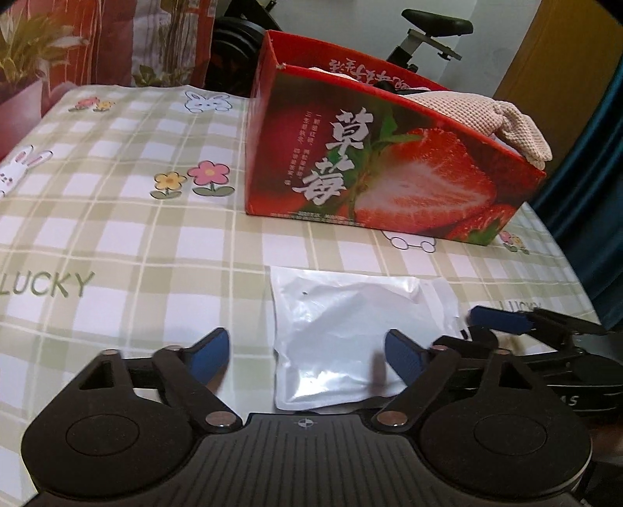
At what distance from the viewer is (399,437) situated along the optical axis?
53 millimetres

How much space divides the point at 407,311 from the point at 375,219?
0.094 meters

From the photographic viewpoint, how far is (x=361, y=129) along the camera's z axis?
192 mm

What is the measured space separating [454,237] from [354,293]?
16.9 centimetres

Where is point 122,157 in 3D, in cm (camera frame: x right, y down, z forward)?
(-19.4, -11.2, 24.9)

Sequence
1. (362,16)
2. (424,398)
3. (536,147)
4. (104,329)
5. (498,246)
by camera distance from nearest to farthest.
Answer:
1. (424,398)
2. (104,329)
3. (536,147)
4. (498,246)
5. (362,16)

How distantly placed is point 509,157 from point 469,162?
5.3 centimetres

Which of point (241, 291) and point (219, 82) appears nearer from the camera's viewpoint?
point (241, 291)

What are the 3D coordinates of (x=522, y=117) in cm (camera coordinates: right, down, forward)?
(22.0, -14.8, 20.6)

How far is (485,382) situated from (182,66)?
3.134 ft

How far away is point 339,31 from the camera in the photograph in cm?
94.9

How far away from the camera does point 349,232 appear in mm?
270

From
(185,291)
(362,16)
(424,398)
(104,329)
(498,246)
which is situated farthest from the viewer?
(362,16)

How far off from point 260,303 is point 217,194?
4.62 inches

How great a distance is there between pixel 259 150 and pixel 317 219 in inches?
3.40

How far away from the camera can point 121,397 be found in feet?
0.194

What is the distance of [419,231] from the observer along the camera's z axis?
0.960 ft

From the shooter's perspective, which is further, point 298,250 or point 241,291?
point 298,250

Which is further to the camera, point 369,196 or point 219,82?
point 219,82

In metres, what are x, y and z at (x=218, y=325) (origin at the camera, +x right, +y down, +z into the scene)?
(-0.056, 0.040, 0.178)

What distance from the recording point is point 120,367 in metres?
0.075

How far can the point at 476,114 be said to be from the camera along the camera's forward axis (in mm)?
210

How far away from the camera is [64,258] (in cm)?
16.6
